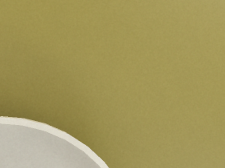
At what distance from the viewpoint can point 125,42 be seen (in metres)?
0.212

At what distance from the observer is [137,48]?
213 millimetres

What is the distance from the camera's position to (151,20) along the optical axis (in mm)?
209

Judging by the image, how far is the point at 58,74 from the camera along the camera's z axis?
215 millimetres

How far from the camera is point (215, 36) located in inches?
8.45

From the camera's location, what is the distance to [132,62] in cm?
21.6
